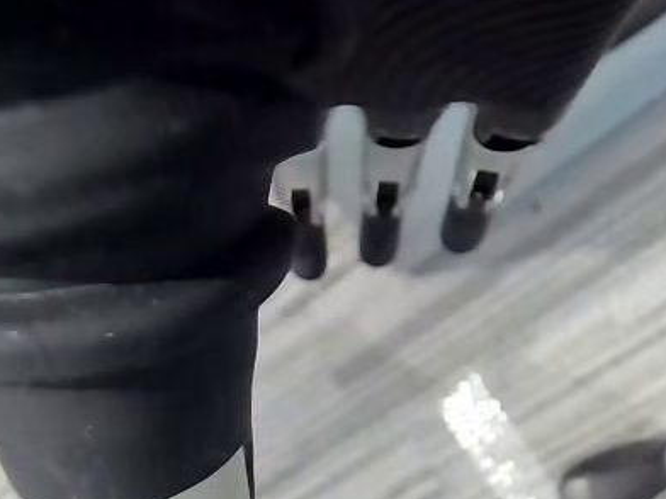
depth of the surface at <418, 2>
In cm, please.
7.0

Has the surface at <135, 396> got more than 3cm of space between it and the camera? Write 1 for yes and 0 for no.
1

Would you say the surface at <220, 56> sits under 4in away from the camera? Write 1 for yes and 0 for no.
1

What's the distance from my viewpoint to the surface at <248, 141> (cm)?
6.3

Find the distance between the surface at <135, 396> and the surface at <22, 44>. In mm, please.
43

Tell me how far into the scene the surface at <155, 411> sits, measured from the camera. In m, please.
0.073

